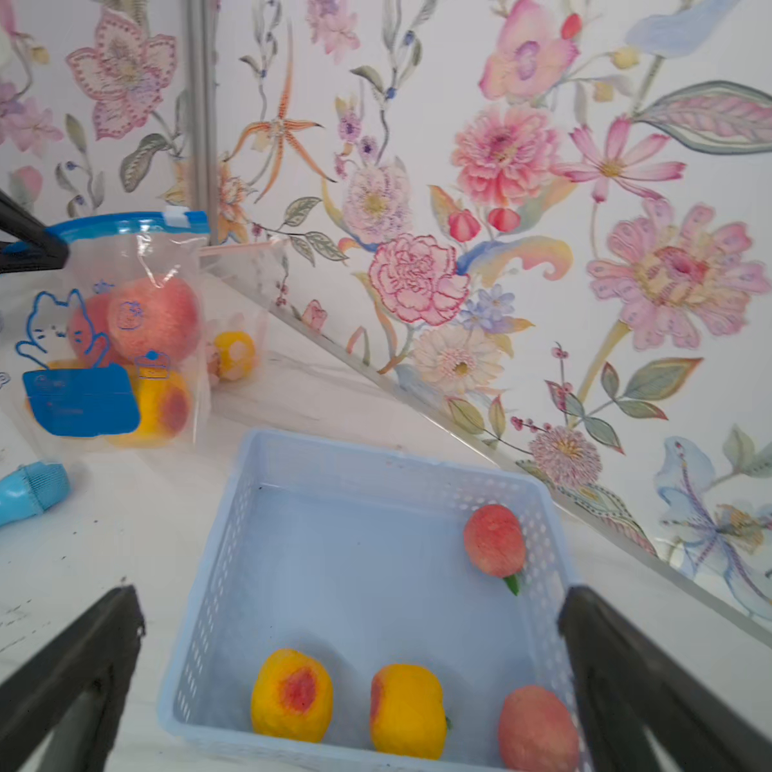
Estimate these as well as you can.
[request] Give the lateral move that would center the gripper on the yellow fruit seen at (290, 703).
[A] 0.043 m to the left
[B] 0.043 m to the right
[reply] [A]
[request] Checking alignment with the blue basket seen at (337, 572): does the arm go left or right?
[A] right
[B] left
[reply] [B]
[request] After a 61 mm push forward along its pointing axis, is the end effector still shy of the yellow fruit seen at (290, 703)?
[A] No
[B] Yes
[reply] [B]
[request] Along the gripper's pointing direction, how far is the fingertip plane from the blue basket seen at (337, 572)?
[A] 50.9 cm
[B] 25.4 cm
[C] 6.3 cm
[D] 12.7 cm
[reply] [B]
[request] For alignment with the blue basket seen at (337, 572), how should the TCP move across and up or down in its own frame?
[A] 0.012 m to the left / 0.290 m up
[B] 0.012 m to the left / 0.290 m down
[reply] [B]
